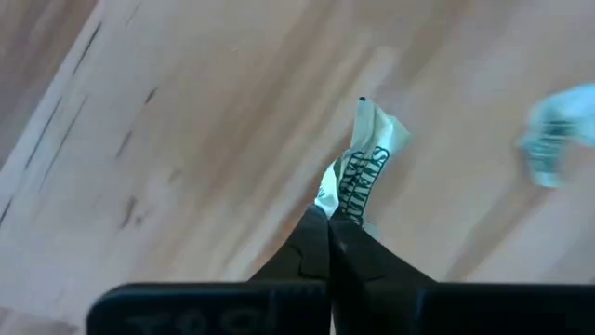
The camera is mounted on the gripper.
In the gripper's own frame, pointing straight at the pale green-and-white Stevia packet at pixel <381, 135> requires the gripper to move up.
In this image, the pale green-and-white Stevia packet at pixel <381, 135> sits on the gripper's right.
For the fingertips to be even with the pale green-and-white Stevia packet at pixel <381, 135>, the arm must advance 18 millimetres.
